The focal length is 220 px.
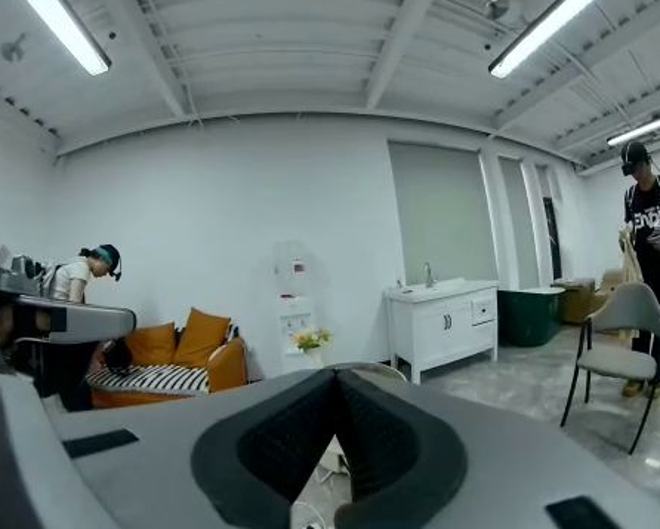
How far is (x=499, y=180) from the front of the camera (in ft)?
8.45

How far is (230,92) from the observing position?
1857 millimetres

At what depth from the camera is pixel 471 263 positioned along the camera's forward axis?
8.279ft

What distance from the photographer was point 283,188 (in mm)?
2091

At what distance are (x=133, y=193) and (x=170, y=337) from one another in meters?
1.53

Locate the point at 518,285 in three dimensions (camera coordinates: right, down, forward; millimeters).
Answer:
(2558, 294, 2507)

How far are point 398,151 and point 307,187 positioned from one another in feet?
4.11

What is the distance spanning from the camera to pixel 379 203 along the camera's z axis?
222.2cm

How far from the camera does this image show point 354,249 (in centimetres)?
215.5

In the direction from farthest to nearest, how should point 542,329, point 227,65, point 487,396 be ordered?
point 542,329, point 227,65, point 487,396

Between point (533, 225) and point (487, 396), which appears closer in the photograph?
point (487, 396)

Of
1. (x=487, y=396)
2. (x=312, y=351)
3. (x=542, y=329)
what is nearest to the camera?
(x=312, y=351)

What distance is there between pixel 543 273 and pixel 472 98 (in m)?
2.79

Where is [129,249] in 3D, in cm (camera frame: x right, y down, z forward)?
(-202.7, -14.0, 184.5)

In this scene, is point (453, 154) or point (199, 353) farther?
point (453, 154)

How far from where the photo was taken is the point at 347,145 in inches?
87.07

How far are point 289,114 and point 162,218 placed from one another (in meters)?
1.70

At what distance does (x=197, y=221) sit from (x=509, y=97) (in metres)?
3.81

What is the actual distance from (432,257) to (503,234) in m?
1.19

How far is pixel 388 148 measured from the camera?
2281 millimetres

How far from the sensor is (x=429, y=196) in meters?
2.48

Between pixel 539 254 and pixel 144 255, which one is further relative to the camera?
pixel 539 254

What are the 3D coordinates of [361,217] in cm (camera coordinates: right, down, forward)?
(31.5, -47.1, 218.5)
